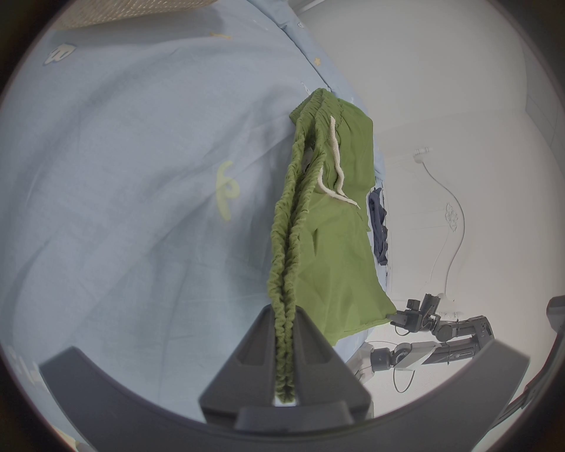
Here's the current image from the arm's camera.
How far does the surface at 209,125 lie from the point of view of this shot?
~10.8 cm

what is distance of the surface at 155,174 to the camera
~7.8 cm

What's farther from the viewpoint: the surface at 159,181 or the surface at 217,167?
the surface at 217,167

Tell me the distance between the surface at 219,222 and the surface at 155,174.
~5.8 cm

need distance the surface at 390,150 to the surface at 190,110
~188.7 cm

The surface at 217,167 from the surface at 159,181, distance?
~4.7 cm

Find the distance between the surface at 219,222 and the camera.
~11.3 cm

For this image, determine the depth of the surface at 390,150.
~132.4 cm

